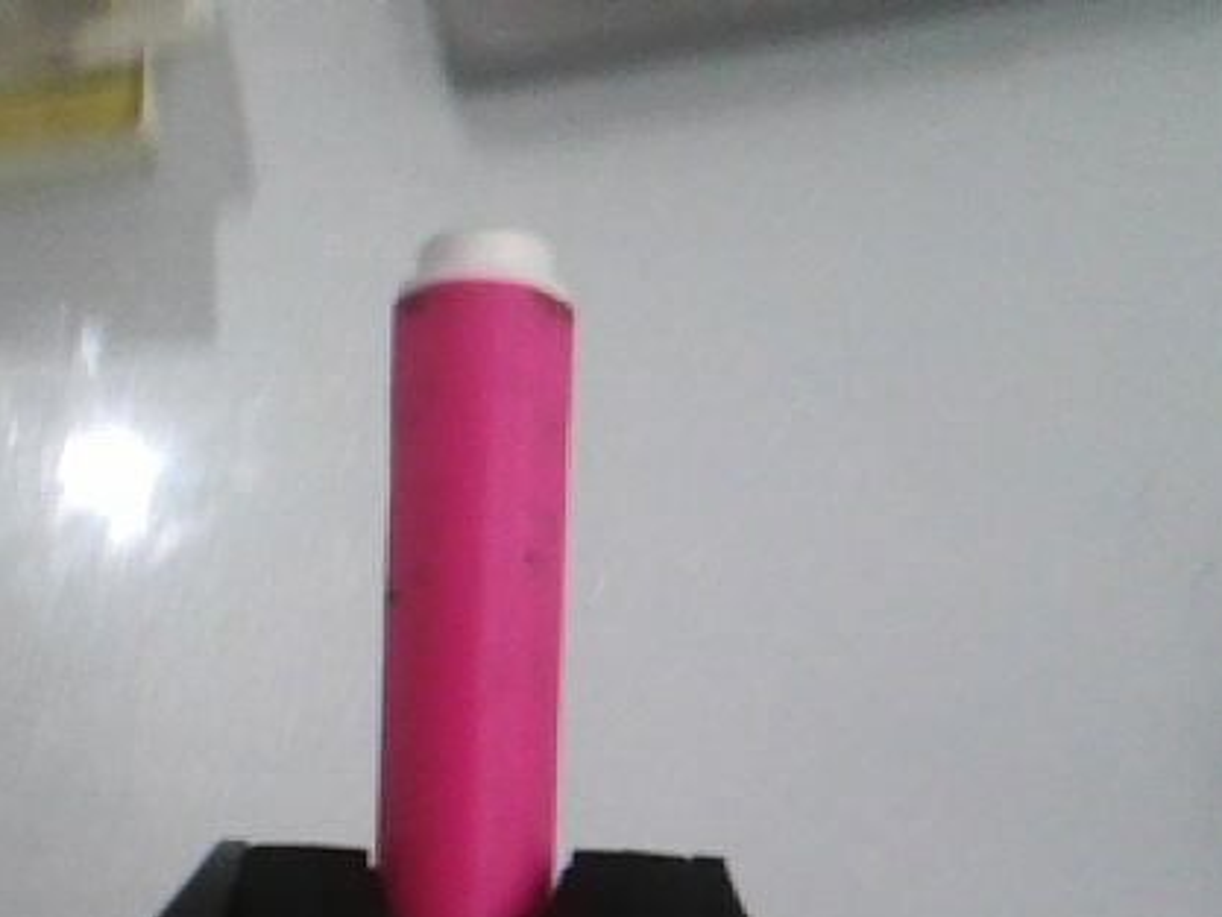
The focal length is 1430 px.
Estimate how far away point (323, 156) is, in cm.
30.5
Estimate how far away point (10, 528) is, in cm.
27.9
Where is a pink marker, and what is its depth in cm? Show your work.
Pixel: (484, 320)
Endpoints: (382, 816), (555, 822)
Apparent size = sqrt((555 - 382)**2 + (822 - 816)**2) = 173 px
Actual size ~ 1.4 cm
Depth = focal length * actual size / apparent size = 1430 * 1.4 / 173 = 11.6 cm
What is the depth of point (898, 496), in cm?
29.0
